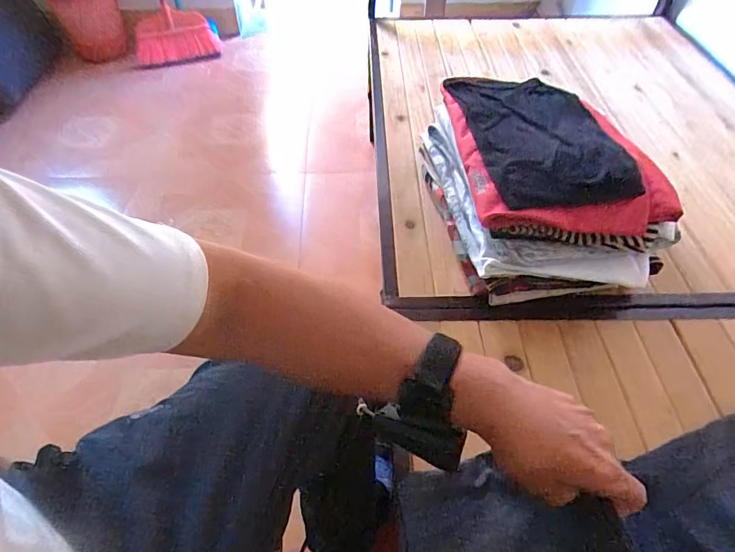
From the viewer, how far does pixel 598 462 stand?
0.318 metres

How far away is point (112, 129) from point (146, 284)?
62.43 inches

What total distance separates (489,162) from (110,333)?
1.494 ft

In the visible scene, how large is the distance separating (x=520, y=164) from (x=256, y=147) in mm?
1064

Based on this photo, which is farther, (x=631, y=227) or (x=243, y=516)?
(x=631, y=227)

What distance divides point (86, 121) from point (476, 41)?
4.345ft

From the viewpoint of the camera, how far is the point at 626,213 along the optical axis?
50.5cm

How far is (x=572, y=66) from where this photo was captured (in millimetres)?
1155

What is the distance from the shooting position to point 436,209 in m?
0.693

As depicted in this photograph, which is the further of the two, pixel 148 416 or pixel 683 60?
pixel 683 60

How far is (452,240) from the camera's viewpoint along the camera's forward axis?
634mm

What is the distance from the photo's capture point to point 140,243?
26.6 cm

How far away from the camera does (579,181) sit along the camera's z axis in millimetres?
524

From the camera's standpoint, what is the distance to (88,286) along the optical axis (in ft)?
0.779

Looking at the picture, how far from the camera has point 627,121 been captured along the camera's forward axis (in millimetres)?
933

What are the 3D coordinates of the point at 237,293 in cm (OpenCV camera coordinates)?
(-9.5, 1.3, 32.8)

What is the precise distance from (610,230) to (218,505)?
20.06 inches

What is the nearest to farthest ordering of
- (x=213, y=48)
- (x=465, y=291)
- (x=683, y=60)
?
1. (x=465, y=291)
2. (x=683, y=60)
3. (x=213, y=48)

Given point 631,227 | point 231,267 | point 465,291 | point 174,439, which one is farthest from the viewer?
point 465,291

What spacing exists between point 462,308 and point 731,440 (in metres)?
0.312

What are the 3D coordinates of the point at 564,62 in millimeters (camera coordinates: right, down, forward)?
(504, -545, 1152)

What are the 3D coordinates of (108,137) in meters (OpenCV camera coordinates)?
(-0.892, -0.479, 1.552)
